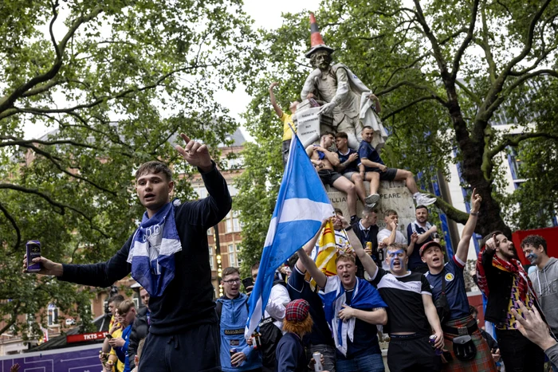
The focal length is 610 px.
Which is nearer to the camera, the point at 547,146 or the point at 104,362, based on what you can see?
the point at 104,362

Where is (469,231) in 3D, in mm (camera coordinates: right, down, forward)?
(2040, 488, 6590)

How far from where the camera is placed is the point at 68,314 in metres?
25.4

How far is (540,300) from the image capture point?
7.24m

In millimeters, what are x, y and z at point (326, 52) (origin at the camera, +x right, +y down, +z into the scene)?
(954, -2677, 12352)

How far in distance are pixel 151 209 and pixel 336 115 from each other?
8.25 m

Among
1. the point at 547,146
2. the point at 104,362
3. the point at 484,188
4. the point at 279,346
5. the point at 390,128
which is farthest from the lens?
the point at 390,128

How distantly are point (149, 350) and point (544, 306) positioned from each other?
5.26 metres

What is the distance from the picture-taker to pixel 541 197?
22.5 meters

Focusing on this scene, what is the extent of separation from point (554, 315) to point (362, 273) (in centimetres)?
272

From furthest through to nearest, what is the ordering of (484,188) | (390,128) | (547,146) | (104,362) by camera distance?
(390,128) → (547,146) → (484,188) → (104,362)

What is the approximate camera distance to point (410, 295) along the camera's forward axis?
607 cm

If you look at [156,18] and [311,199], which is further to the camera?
[156,18]

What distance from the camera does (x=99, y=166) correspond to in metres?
19.2

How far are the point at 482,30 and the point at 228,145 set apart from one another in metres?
9.83

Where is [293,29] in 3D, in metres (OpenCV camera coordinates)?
(0.53, -5.60, 22.03)

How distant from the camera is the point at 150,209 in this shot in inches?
156

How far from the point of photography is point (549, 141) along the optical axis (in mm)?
20953

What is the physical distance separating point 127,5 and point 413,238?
1052cm

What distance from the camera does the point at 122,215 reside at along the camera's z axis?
740 inches

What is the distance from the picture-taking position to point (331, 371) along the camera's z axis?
589 cm

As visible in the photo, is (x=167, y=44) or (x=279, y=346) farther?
(x=167, y=44)

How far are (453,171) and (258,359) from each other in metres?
42.7
